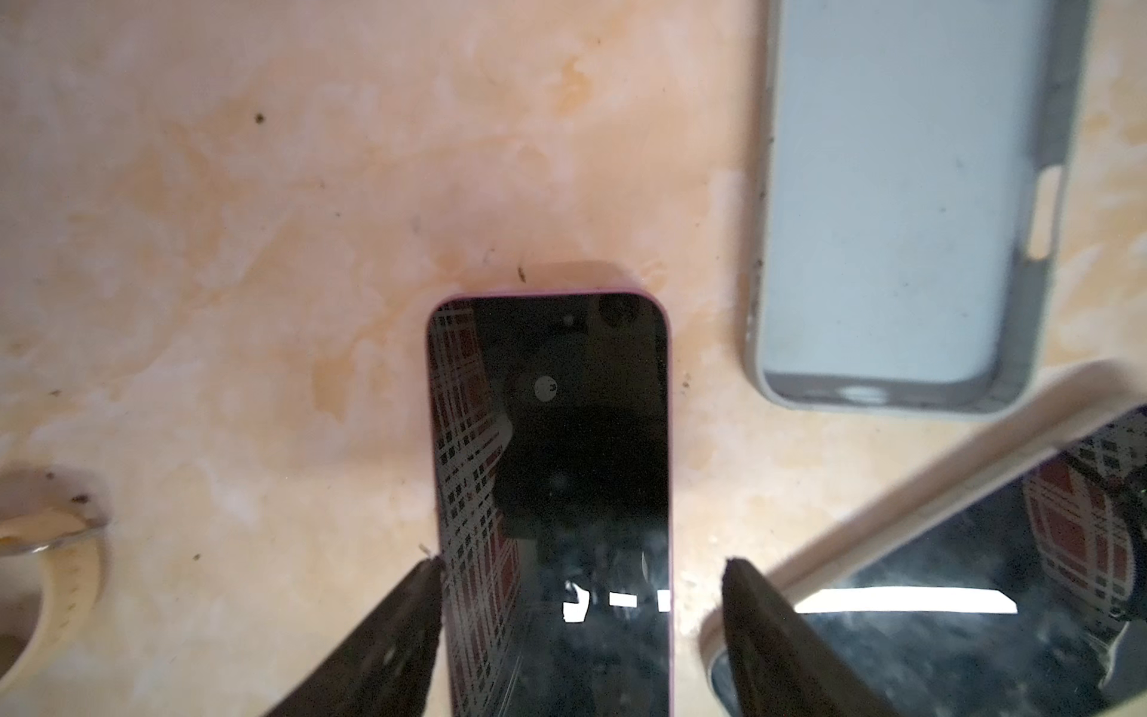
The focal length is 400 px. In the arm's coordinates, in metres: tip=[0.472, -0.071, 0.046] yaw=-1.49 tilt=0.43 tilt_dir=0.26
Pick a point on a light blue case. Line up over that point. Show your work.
Light blue case: pixel (887, 205)
Spot straight below the gripper: (587, 521)
Gap right in the image ~ 0.084 m
Gap up in the image ~ 0.088 m
Image right, in the arm's axes = (cos(yaw), sin(yaw)) = (cos(-1.49), sin(-1.49)) = (0.081, -0.997)
Image up, in the arm's axes = (-sin(yaw), cos(yaw)) = (0.997, 0.081)
Move = gap right * image right + gap up * image up = 0.084 * (0.081, -0.997) + 0.088 * (0.997, 0.081) = (0.095, -0.077) m
Goal = tip + move = (0.472, -0.071) + (0.095, -0.077) = (0.567, -0.148) m
Distance to move = sqrt(0.095**2 + (-0.077)**2) = 0.122 m
Lined up before moving (within 0.02 m)? 0.122 >= 0.02, so no
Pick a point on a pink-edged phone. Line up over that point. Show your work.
Pink-edged phone: pixel (558, 496)
Spot straight below the gripper: (587, 521)
Gap right in the image ~ -0.009 m
Gap up in the image ~ 0.007 m
Image right, in the arm's axes = (cos(yaw), sin(yaw)) = (cos(-1.49), sin(-1.49)) = (0.081, -0.997)
Image up, in the arm's axes = (-sin(yaw), cos(yaw)) = (0.997, 0.081)
Move = gap right * image right + gap up * image up = -0.009 * (0.081, -0.997) + 0.007 * (0.997, 0.081) = (0.006, 0.010) m
Goal = tip + move = (0.472, -0.071) + (0.006, 0.010) = (0.478, -0.061) m
Distance to move = sqrt(0.006**2 + 0.010**2) = 0.012 m
Lined up before moving (within 0.02 m)? 0.012 < 0.02, so yes
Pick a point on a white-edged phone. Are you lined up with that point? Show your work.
White-edged phone: pixel (993, 590)
Spot straight below the gripper: (587, 521)
Gap right in the image ~ 0.115 m
Gap up in the image ~ -0.014 m
Image right, in the arm's axes = (cos(yaw), sin(yaw)) = (cos(-1.49), sin(-1.49)) = (0.081, -0.997)
Image up, in the arm's axes = (-sin(yaw), cos(yaw)) = (0.997, 0.081)
Move = gap right * image right + gap up * image up = 0.115 * (0.081, -0.997) + (-0.014) * (0.997, 0.081) = (-0.005, -0.116) m
Goal = tip + move = (0.472, -0.071) + (-0.005, -0.116) = (0.467, -0.187) m
Distance to move = sqrt((-0.005)**2 + (-0.116)**2) = 0.116 m
Lined up (within 0.02 m)? 0.116 >= 0.02, so no
